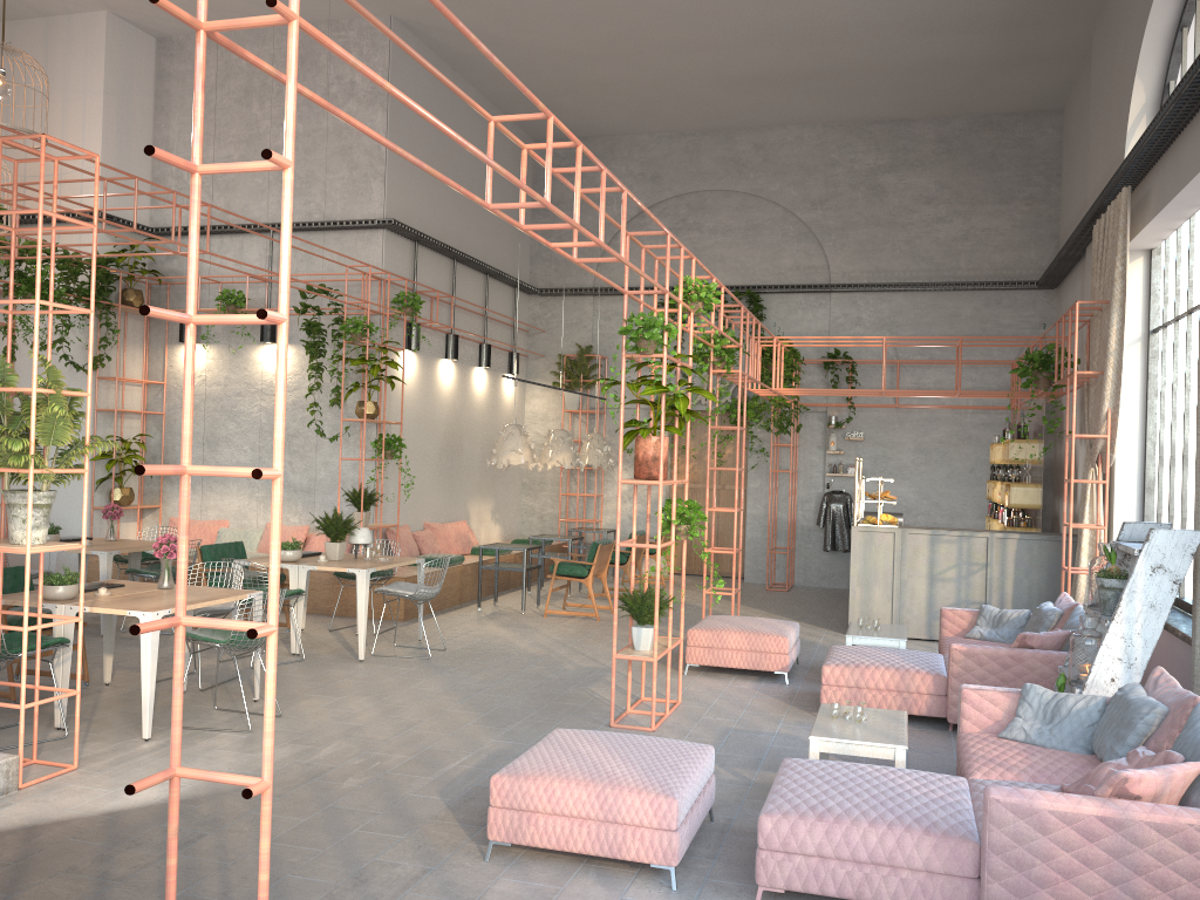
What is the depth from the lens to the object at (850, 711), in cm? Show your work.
Edges: (831, 711), (867, 715)
True size across the line of sight ~ 21.0 cm
Size in the image = sqrt((867 - 831)**2 + (715 - 711)**2) = 36 px
Focal length ~ 1040 px
Depth = focal length * true size / size in the image = 1040 * 21.0 / 36 = 606.7 cm
